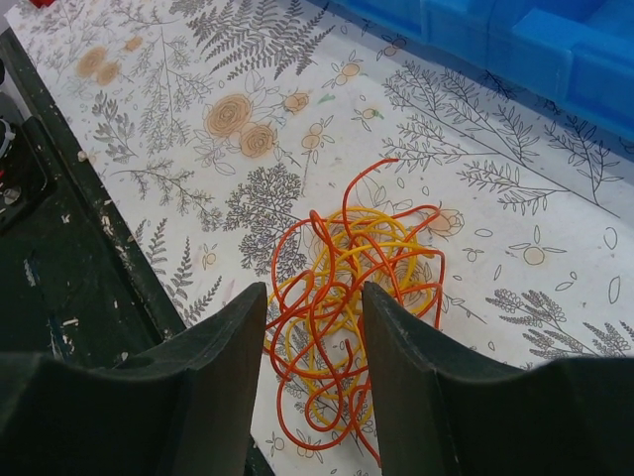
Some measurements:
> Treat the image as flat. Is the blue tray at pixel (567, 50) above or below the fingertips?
above
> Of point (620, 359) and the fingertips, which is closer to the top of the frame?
the fingertips
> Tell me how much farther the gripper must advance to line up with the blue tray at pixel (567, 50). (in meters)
around 0.085 m
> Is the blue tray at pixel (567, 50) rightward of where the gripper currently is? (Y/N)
Y
